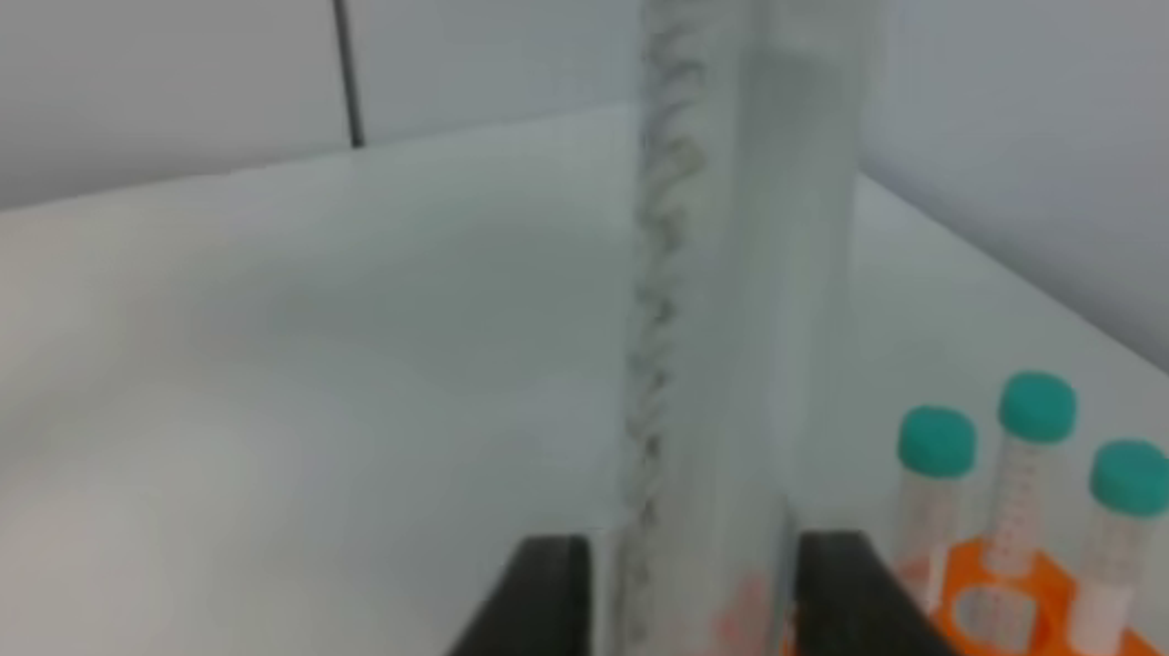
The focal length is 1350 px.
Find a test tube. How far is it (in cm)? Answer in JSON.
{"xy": [939, 437], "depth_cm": 36.5}
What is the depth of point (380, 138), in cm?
79.9
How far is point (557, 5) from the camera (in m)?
0.811
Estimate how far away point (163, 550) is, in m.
0.493
